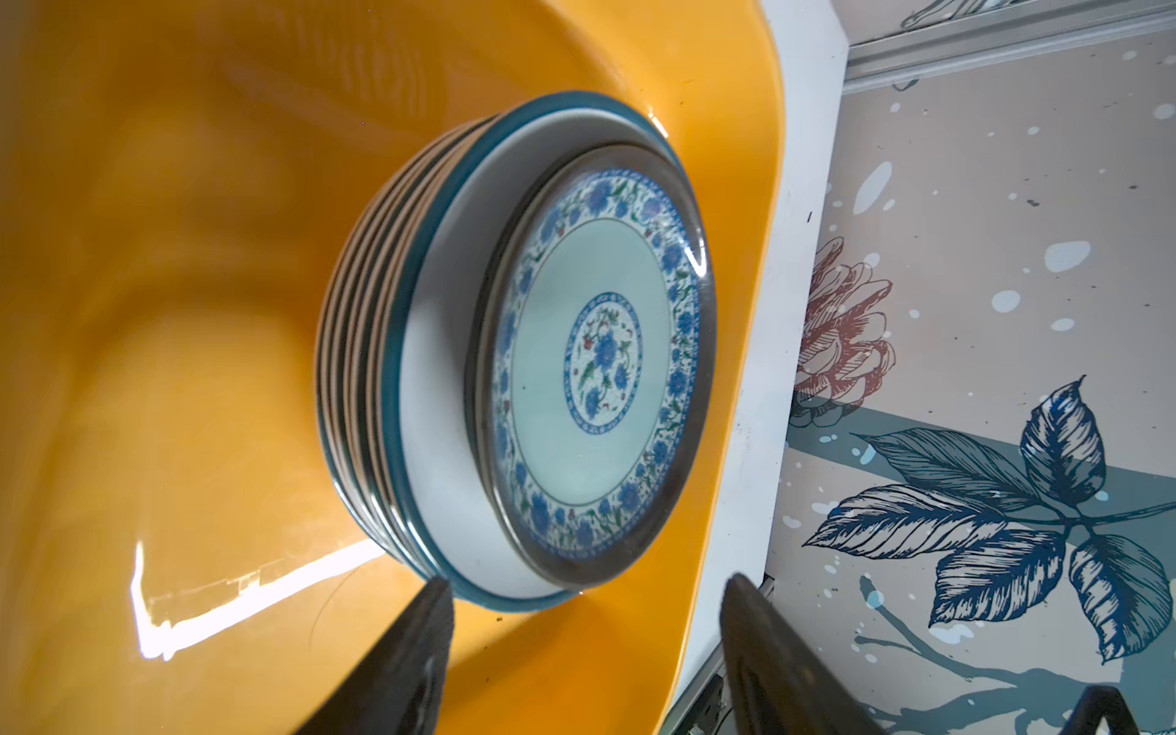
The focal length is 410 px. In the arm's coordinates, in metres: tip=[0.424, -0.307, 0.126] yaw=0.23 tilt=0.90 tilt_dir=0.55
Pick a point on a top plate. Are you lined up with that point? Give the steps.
Top plate: at (594, 358)
Spot straight below the gripper: (472, 518)
Gap right in the picture ≈ 0.059 m
Gap up in the picture ≈ 0.036 m
Picture right, in the arm's axes = (cos(yaw), sin(yaw)) = (cos(0.23), sin(0.23)) = (0.974, 0.228)
Picture up, in the arm's axes = (-sin(yaw), cos(yaw)) = (-0.228, 0.974)
Move = gap right × picture right + gap up × picture up = 0.059 × (0.974, 0.228) + 0.036 × (-0.228, 0.974) = (0.049, 0.049) m
Target = tip + move = (0.424, -0.307) + (0.049, 0.049) = (0.473, -0.258) m
Distance to move = √(0.049² + 0.049²) = 0.069 m
Lined up (within 0.02 m)? 0.069 ≥ 0.02, so no
